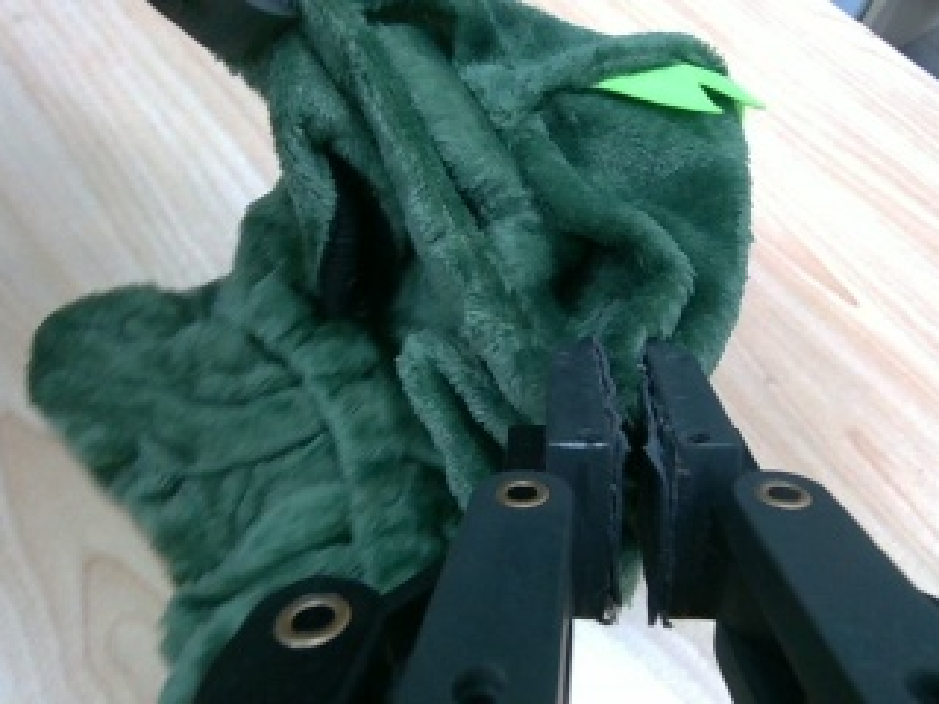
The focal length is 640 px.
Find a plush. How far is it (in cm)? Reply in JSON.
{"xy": [500, 215], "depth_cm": 12.6}
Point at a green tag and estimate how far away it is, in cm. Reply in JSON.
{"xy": [670, 86], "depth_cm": 13.4}
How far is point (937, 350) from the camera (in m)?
0.27
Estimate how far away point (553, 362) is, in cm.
9.9
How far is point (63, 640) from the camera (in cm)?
16.8
